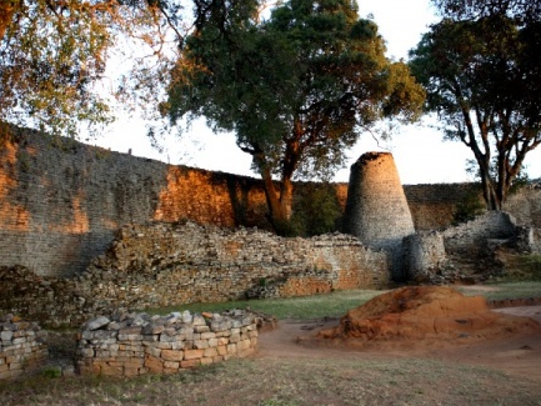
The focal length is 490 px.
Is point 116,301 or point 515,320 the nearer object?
point 515,320

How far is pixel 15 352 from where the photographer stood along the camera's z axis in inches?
245

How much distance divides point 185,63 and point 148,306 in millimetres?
7950

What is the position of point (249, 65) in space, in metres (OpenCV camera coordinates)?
(-0.53, -3.48, 12.52)

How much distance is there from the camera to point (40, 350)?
22.0ft

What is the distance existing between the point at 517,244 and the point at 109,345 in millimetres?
19762

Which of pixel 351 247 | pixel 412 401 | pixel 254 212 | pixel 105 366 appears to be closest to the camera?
pixel 412 401

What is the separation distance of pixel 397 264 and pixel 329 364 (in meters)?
17.7

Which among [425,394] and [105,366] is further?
[105,366]

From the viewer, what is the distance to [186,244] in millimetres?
18270

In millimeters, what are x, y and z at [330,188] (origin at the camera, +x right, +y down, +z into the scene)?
(3503, -876, 28656)

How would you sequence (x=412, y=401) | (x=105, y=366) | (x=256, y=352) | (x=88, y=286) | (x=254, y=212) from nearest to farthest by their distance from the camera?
(x=412, y=401)
(x=105, y=366)
(x=256, y=352)
(x=88, y=286)
(x=254, y=212)

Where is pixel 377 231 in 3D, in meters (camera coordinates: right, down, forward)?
(5.24, 1.40, 23.88)

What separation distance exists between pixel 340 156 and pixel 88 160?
1270 centimetres

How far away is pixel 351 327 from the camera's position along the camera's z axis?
8.19 meters

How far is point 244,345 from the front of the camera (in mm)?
6656

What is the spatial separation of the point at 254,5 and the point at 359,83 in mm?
11747

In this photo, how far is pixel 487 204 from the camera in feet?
88.3

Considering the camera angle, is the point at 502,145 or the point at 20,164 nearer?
the point at 20,164

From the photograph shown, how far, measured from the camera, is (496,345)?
23.1 ft

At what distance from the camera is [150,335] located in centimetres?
598

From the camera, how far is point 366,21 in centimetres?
2241

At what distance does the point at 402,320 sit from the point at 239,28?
774cm
